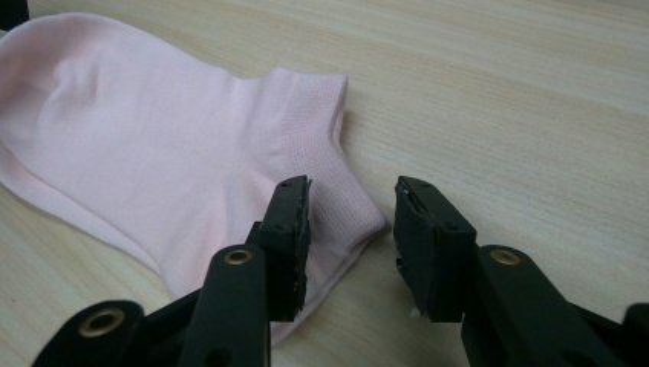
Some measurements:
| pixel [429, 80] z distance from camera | 5.3 inches. |
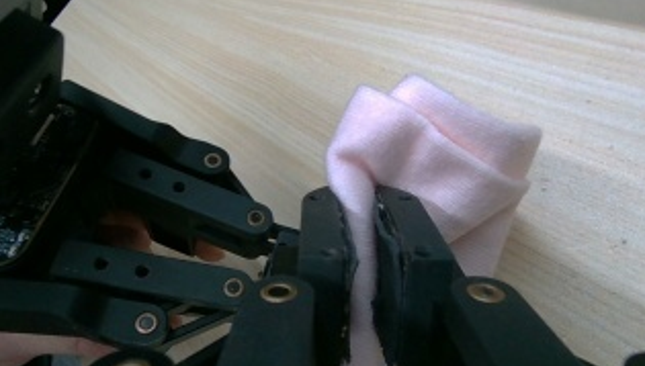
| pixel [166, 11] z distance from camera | 11.0 inches. |
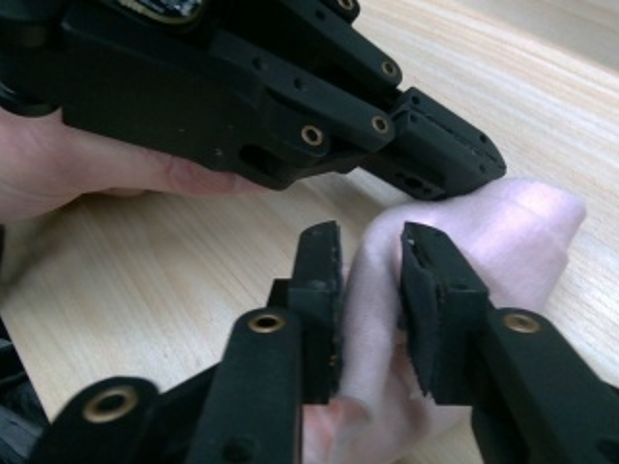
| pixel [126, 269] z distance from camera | 6.6 inches. |
